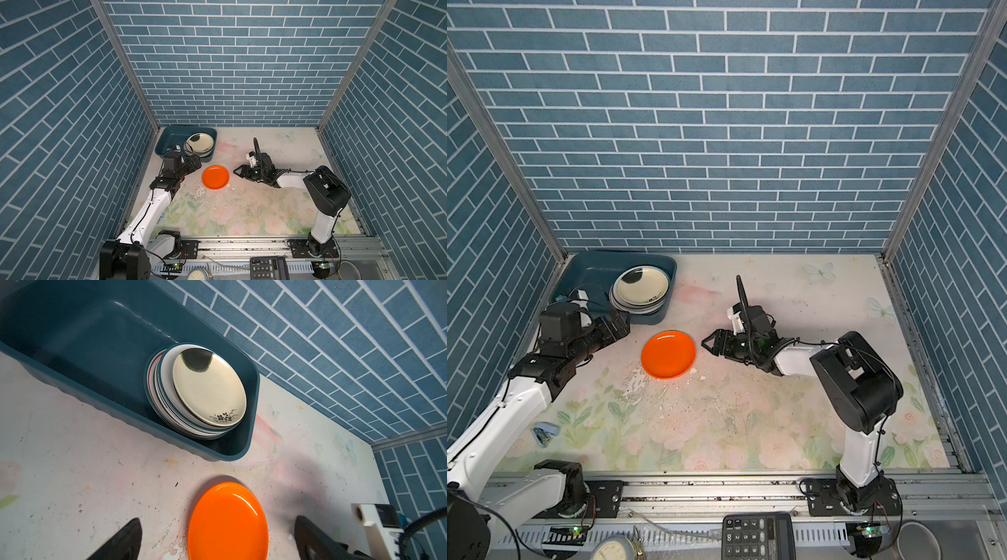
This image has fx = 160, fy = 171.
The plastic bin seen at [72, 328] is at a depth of 0.261 m.
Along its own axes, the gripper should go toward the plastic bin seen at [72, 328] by 0.238 m to the left and 0.117 m up.
